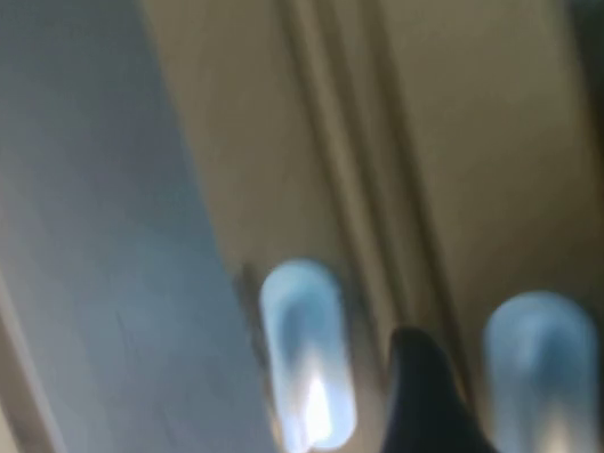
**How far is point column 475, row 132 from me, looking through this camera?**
4.2 inches

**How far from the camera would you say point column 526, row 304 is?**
4.3 inches

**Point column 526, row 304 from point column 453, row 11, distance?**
1.8 inches

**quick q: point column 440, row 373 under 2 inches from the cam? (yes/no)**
No

